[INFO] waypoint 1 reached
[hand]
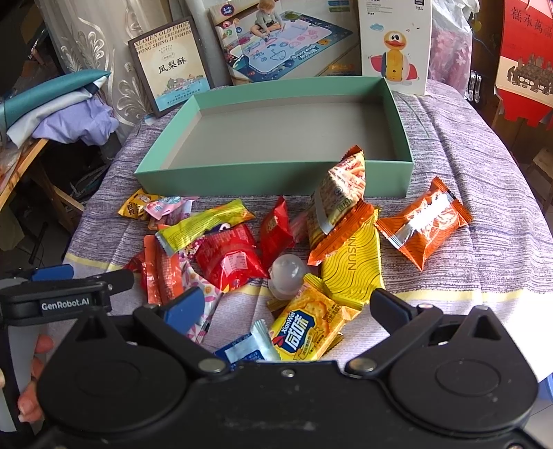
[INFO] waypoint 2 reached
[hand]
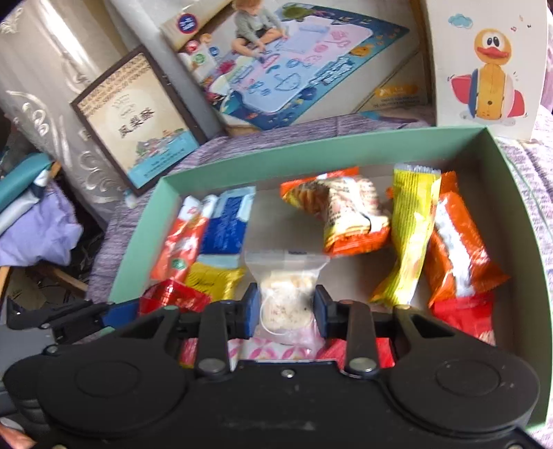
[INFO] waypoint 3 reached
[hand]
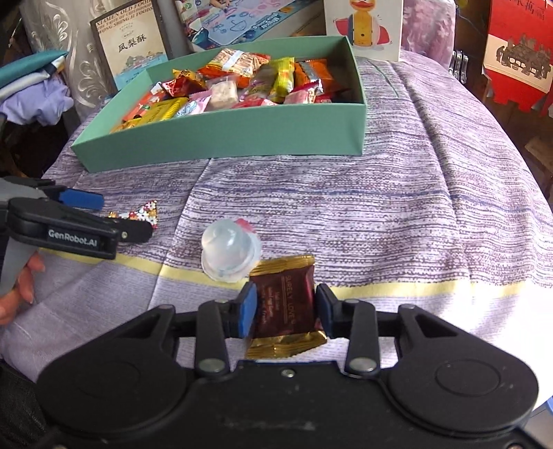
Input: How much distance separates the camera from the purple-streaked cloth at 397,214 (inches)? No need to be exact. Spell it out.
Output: eight inches
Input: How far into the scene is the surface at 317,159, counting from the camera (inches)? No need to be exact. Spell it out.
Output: ten inches
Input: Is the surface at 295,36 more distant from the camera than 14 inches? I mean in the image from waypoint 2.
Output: no
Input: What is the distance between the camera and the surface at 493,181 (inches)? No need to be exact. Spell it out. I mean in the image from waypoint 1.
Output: twelve inches
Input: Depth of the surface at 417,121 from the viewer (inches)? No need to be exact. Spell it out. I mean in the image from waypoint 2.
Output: eleven inches
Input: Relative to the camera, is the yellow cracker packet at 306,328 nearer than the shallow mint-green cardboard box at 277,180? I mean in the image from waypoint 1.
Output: yes
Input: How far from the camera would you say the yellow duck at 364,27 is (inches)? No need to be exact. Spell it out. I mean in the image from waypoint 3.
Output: thirteen inches
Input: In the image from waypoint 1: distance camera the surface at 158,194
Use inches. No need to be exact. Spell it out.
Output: fourteen inches
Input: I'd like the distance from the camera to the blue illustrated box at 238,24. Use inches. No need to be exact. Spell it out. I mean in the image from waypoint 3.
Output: sixteen inches
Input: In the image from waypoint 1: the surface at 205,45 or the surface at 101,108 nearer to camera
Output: the surface at 101,108
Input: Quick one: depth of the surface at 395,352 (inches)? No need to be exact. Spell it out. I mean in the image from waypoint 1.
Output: two inches
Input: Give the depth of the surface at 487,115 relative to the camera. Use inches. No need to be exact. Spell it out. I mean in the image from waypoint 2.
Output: eight inches
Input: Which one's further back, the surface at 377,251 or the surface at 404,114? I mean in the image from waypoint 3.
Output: the surface at 404,114
